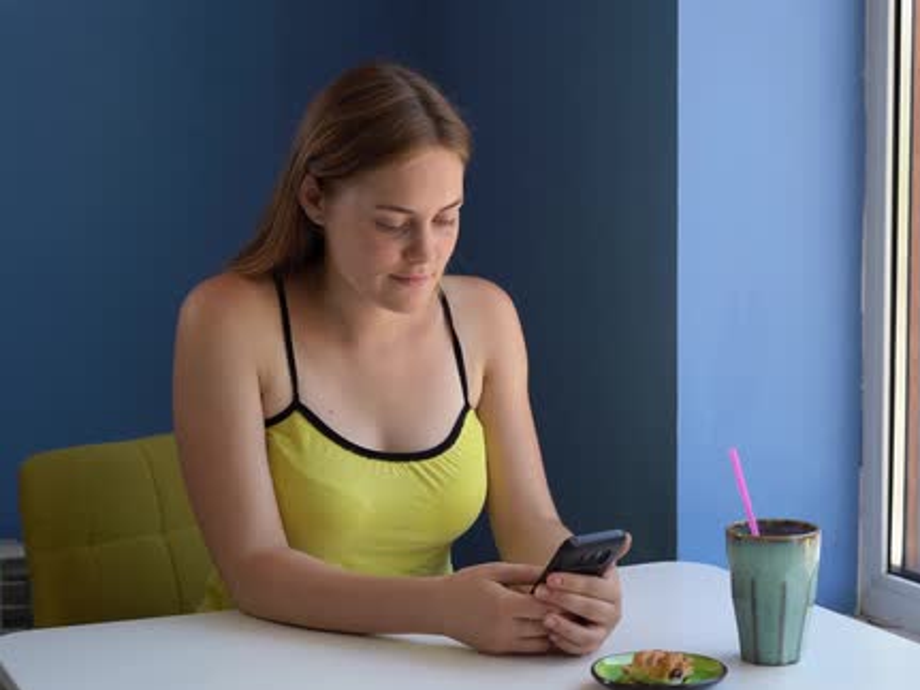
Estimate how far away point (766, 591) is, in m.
1.463
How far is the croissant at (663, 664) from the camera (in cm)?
139.4
